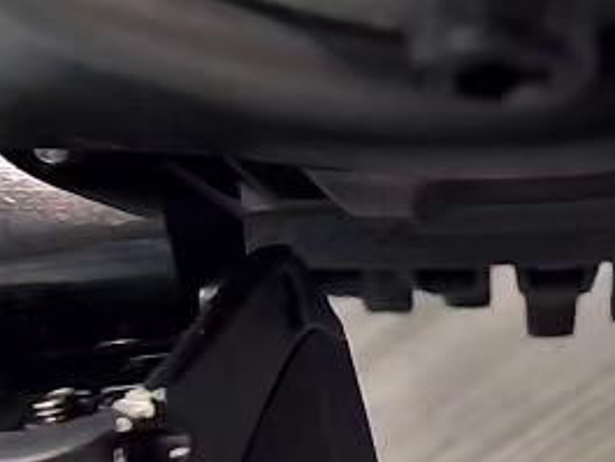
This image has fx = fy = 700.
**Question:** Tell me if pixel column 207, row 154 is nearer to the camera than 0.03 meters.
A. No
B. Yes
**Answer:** A

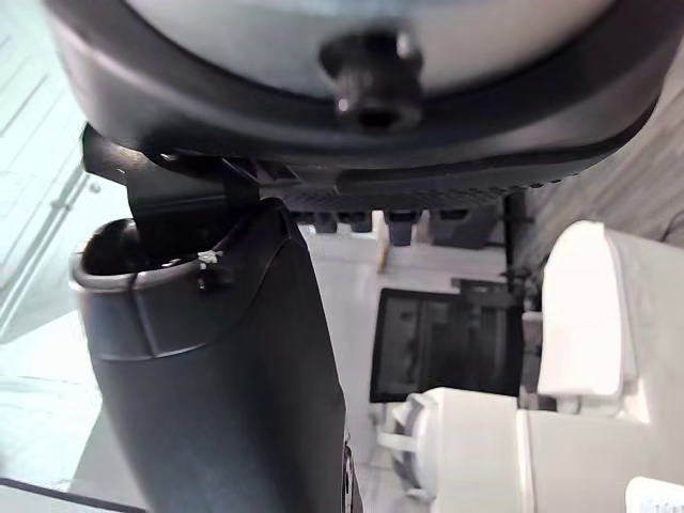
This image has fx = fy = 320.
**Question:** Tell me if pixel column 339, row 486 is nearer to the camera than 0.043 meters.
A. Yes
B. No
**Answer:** B

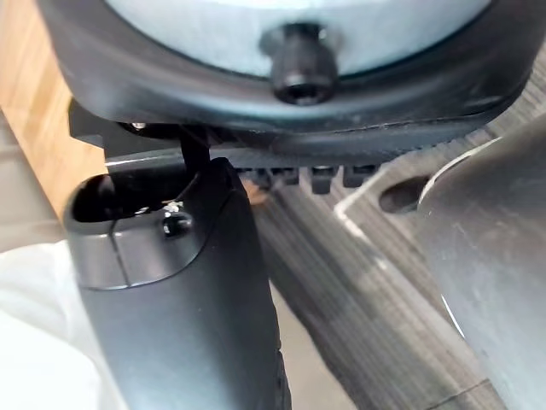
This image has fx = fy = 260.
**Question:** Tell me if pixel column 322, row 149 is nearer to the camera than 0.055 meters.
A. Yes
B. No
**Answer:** B

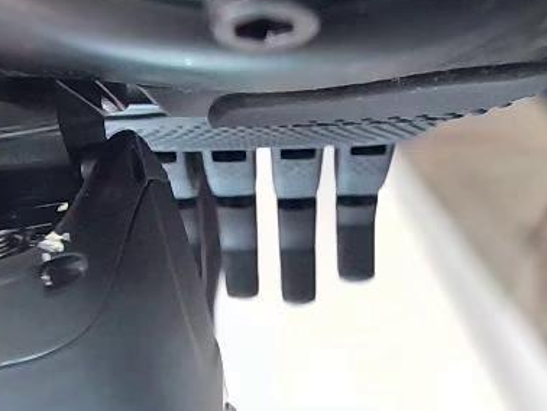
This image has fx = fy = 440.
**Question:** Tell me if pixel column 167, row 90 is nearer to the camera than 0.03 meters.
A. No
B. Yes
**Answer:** A

